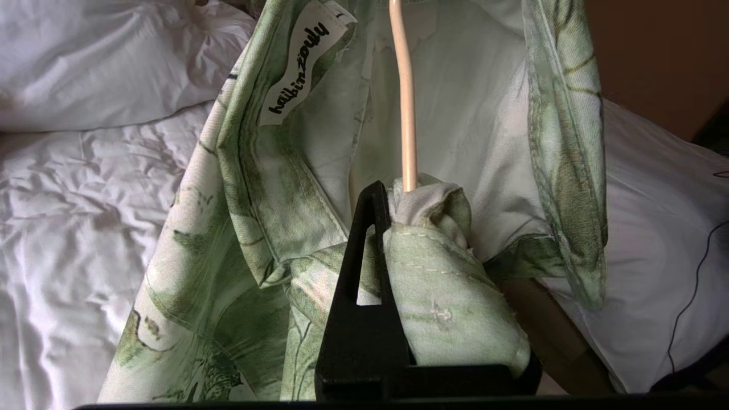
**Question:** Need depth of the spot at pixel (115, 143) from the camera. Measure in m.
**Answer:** 0.711 metres

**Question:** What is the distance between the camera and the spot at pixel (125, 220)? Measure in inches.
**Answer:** 22.3 inches

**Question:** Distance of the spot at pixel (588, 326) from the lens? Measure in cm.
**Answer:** 107.2 centimetres

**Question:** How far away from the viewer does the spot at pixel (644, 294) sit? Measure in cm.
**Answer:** 93.1 centimetres

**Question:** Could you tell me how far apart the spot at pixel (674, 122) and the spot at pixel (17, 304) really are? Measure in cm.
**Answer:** 256.5 centimetres

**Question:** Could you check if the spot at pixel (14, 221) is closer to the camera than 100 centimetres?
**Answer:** Yes

